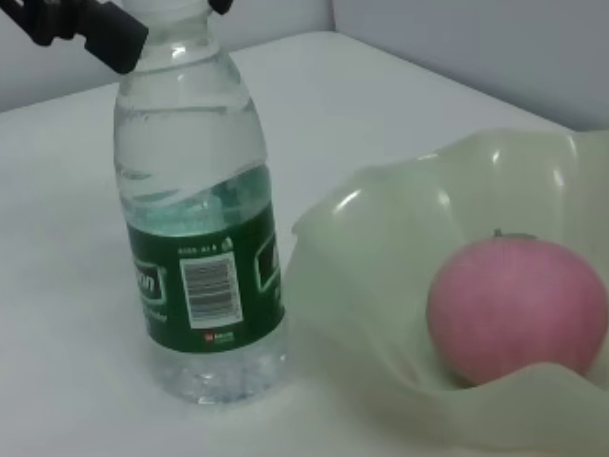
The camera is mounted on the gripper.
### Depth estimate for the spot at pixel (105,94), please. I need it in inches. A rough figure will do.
The camera is 33 inches from the spot at pixel (105,94).

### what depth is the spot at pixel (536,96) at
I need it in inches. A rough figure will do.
Around 28 inches.

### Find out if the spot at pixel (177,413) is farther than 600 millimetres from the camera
No.

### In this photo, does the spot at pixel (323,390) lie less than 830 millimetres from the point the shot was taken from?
Yes.

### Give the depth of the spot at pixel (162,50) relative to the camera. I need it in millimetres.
The camera is 401 millimetres from the spot at pixel (162,50).

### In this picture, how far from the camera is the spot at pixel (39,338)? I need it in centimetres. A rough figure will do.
52 centimetres.

